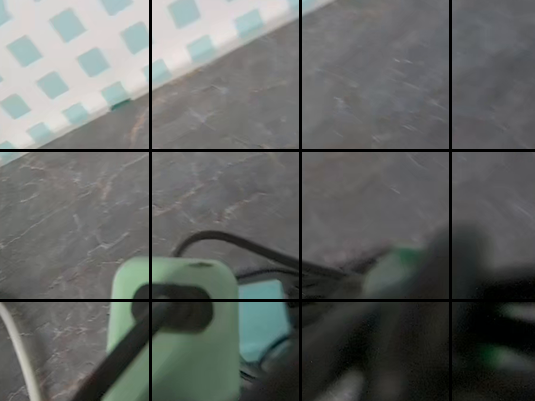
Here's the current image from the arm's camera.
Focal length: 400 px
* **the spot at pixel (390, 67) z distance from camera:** 37.1 centimeters.
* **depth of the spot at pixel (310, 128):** 35.8 centimeters.
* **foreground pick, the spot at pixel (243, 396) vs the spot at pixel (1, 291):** The spot at pixel (243, 396).
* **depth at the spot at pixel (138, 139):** 41.1 centimeters.
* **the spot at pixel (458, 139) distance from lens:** 32.1 centimeters.
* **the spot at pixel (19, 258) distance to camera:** 36.7 centimeters.
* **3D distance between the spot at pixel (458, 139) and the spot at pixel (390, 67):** 8.6 centimeters.
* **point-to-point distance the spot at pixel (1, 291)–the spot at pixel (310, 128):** 33.4 centimeters.
